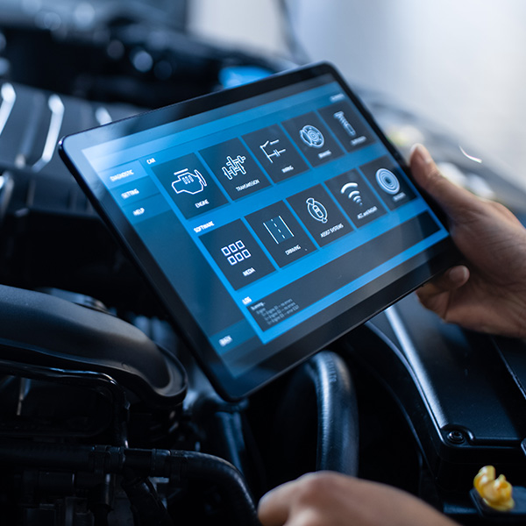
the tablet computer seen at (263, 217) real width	267 mm
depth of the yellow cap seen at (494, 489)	544 mm
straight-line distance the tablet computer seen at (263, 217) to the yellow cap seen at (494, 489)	227 mm
